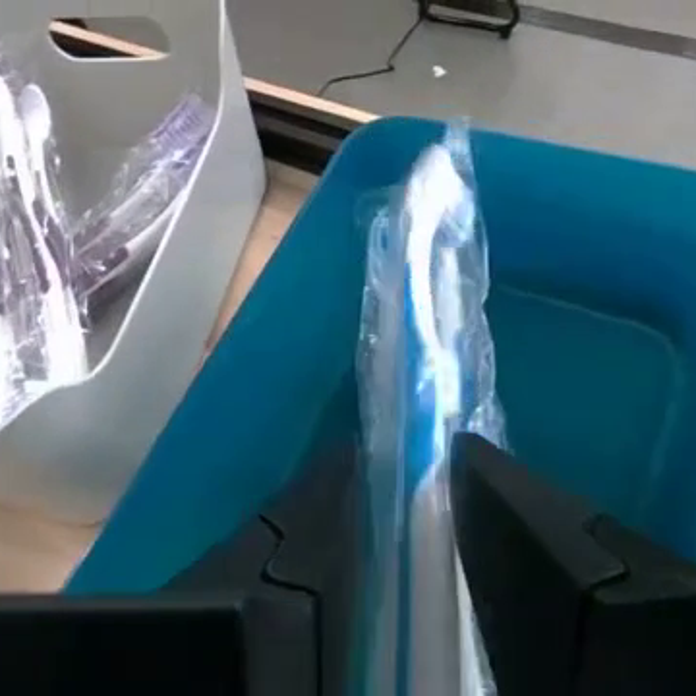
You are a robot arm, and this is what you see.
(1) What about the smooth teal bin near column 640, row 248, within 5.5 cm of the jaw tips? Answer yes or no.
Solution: no
